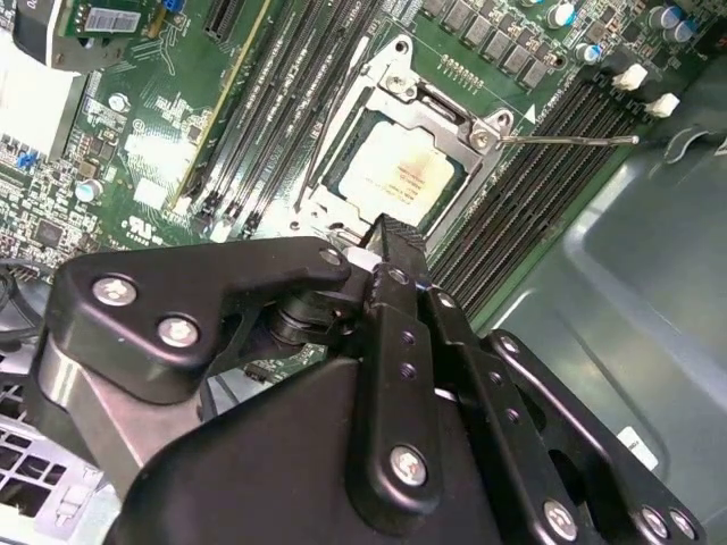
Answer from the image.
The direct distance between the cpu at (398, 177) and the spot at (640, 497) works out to 6 in.
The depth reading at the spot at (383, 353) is 3 in.
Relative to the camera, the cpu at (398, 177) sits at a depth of 8 in.
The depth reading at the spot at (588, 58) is 7 in.
